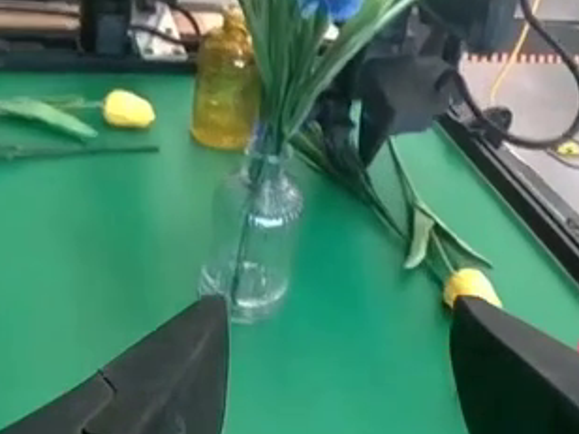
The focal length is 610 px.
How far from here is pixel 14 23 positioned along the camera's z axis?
0.673 metres

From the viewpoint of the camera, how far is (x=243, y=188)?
382 millimetres

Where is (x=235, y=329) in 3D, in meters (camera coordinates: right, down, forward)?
(-0.038, 0.080, 0.429)

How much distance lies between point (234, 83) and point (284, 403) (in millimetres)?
305

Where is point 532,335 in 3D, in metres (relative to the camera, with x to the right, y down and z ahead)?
(0.035, 0.017, 0.087)

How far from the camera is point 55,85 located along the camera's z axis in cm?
62.5

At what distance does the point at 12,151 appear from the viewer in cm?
52.3

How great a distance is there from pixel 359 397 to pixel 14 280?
252 millimetres

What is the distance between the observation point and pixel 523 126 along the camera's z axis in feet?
9.299

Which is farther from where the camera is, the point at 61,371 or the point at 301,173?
the point at 301,173

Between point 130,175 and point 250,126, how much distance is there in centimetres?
13.2

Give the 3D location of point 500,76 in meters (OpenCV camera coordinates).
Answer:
(1.113, -0.742, 3.215)

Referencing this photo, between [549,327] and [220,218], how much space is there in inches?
11.21

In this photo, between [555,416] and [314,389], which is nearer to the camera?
[555,416]

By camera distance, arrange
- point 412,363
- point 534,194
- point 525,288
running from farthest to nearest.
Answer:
point 534,194, point 525,288, point 412,363

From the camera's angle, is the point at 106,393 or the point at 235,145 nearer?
the point at 106,393

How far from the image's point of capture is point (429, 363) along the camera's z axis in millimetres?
440

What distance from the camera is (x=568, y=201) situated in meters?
2.368

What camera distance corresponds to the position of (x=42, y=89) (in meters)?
0.614

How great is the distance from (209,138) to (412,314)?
26.1cm

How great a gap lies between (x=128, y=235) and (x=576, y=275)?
39.3 cm

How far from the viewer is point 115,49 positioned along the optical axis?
0.662 m

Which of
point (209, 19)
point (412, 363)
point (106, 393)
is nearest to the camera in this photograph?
point (106, 393)
